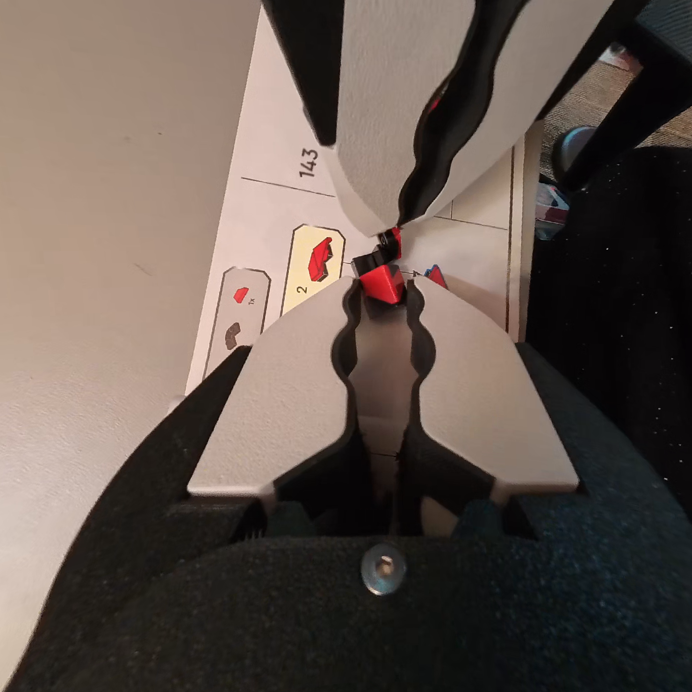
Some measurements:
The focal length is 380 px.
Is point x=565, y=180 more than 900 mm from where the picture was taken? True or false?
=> False.
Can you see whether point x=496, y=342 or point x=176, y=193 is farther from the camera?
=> Point x=176, y=193 is the more distant one.
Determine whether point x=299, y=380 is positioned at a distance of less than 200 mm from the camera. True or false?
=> True.
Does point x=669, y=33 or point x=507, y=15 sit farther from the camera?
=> The farther one is point x=669, y=33.
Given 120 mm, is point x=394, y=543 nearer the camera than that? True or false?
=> True.
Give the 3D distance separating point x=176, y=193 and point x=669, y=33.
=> I'd say 343 mm.
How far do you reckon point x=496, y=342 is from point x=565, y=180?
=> Close to 469 mm.
